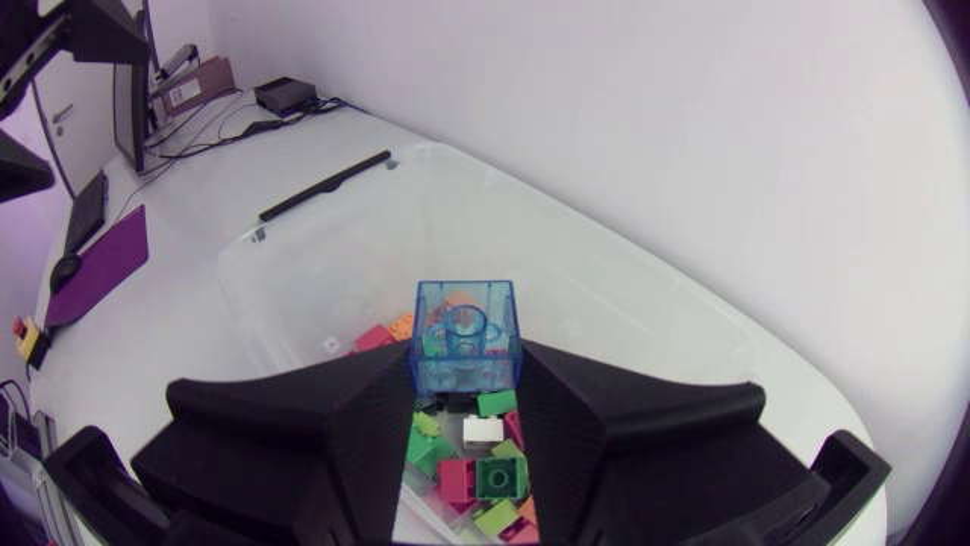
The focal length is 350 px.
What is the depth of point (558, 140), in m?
0.471
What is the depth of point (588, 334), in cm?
22.8
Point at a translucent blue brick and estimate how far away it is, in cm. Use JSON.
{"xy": [466, 337], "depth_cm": 10.2}
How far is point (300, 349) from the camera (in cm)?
24.8
